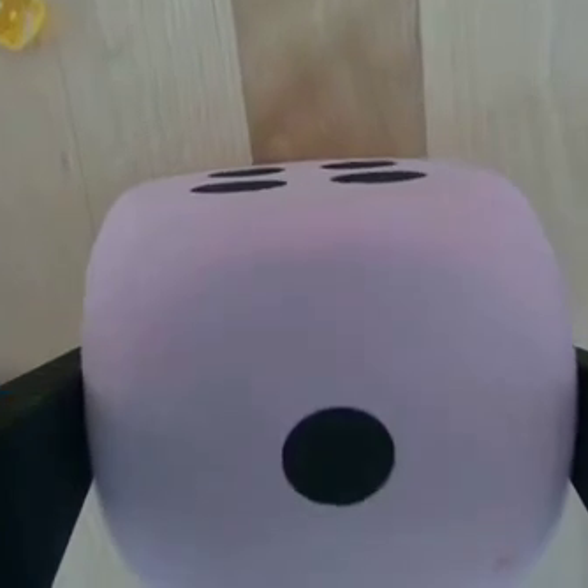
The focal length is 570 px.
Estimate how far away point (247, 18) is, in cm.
14.5
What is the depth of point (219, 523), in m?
0.084
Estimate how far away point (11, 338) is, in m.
0.165
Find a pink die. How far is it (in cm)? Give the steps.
Location: (333, 382)
Opposite edges: (85, 374), (574, 374)
Apparent span = 574 - 85 = 489 px
Physical span ≈ 7.5 cm
Depth = focal length × physical span / apparent span = 570 × 7.5 / 489 = 8.7 cm
